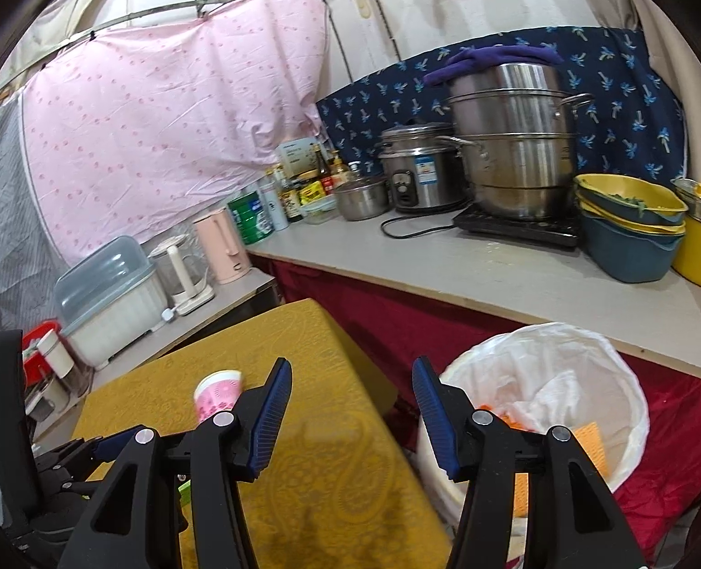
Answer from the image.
Q: Please report the distance between the lens and the steel rice cooker near 416,171. I need it in millimeters.
A: ~702 millimetres
Q: Of the pink kettle near 223,245 and the tall steel steamer pot near 513,149, which one is farther from the camera?
A: the pink kettle
Q: In this picture, how far from the camera is the lidded plastic box near 110,298? I need it in millimeters.
A: ~590 millimetres
Q: Roughly how much farther back than the point at 181,369 is the point at 318,156? I need it in millimeters.
A: ~660 millimetres
Q: Next, the distance between the point at 459,116 and the steel rice cooker near 416,171. I need it in millimeters.
A: ~249 millimetres
Q: Between the point at 187,253 and the pink kettle near 223,245, what's the distance? I need it in millimeters.
A: ~186 millimetres
Q: What is the true 3D distance from the tall steel steamer pot near 513,149 to the point at 181,369? I need it in millimeters.
A: ~750 millimetres
Q: Which of the point at 421,289 and the point at 187,253 is at the greater distance from the camera?
A: the point at 187,253
